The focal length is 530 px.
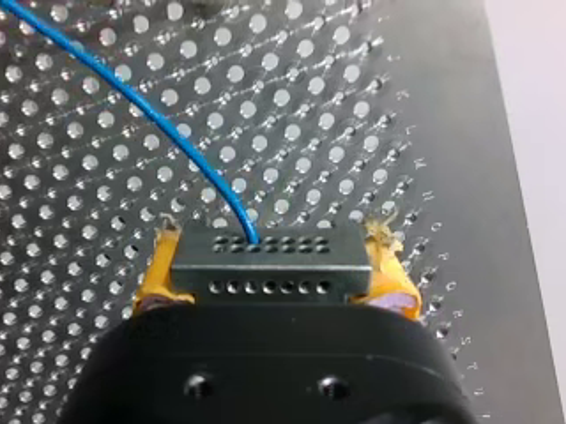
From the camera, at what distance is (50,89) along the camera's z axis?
306 millimetres

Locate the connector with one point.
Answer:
[273,253]

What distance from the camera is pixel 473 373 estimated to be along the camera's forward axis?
380 mm

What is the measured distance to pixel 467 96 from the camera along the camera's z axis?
1.034 ft

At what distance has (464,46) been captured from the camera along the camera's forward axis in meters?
0.307

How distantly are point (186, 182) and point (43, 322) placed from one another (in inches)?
5.61

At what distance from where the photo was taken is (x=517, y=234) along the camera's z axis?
0.345 meters

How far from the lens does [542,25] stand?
316mm

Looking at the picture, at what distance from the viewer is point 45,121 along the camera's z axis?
31.2 cm

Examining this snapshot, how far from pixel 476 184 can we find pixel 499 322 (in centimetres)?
10.2

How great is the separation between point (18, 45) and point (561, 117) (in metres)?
0.321

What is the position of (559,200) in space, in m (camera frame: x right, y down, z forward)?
(0.178, -0.007, 0.348)

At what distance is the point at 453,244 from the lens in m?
0.349

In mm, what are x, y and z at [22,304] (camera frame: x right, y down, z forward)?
(-175, 62, 353)

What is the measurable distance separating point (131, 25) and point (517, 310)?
0.991 feet
